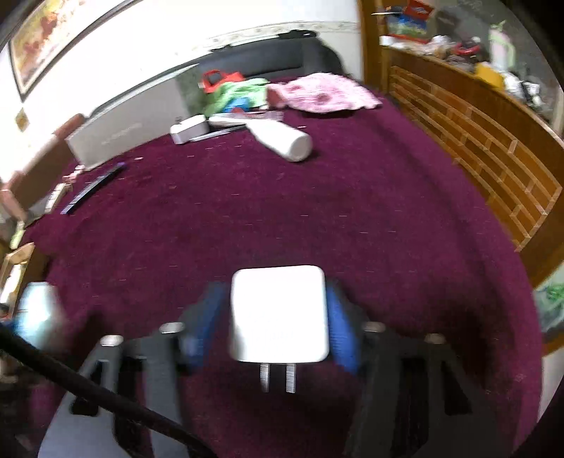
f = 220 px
closest to lens, pixel column 245, row 54 or the white charger near column 279, row 313 ... white charger near column 279, row 313
farther of pixel column 137, row 237 and pixel column 409, row 261 ... pixel column 137, row 237
extra camera distance pixel column 181, row 73 compared to pixel column 225, row 237 (millimeters) ... 108
range to pixel column 417, row 208 (millimeters) ... 142
estimated 3D distance, pixel column 245, row 54 to the white charger near column 279, row 313 (millimeters) ... 1389
pixel column 218, row 414 depth estimate (millimeters) ... 83
